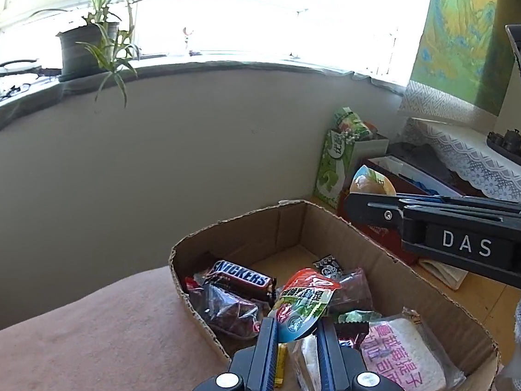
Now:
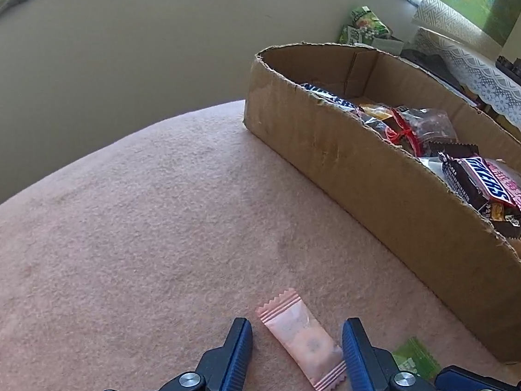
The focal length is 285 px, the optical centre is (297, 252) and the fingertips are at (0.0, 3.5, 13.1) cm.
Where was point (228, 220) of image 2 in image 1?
[153, 380]
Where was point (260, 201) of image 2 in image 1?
[176, 367]
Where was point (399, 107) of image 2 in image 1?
[325, 258]
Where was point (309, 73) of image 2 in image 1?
[234, 239]
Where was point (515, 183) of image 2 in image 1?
[406, 349]
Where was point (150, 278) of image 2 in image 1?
out of view
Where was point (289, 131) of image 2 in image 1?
[194, 323]
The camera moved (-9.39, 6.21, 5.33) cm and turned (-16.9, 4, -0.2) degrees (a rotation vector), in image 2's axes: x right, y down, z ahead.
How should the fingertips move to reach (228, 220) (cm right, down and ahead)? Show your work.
Same point in image 1: (153, 380)
Lens distortion: too large to triangulate
Estimated depth ~ 15.4 cm
Right of the camera ~ -3.9 cm
Down from the camera ~ -1.8 cm
Offset = (right, down, depth) - fingertips = (-3.9, -1.8, 15.4) - (0.0, 3.5, 13.1) = (-3.9, -5.3, 2.3) cm
If I closed now, would that point be between the fingertips? no
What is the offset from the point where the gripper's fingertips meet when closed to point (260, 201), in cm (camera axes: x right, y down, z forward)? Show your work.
Same point in image 1: (176, 367)
Lens distortion: too large to triangulate
Estimated depth ~ 16.6 cm
Right of the camera = (x - centre x) * depth / focal length = (260 - 297) * 16.6 / 285 = -2.2 cm
Down from the camera = (y - centre y) * depth / focal length = (201 - 252) * 16.6 / 285 = -3.0 cm
Offset = (right, down, depth) - fingertips = (-2.2, -3.0, 16.6) - (0.0, 3.5, 13.1) = (-2.2, -6.5, 3.5) cm
If I closed now, would that point be between the fingertips? no
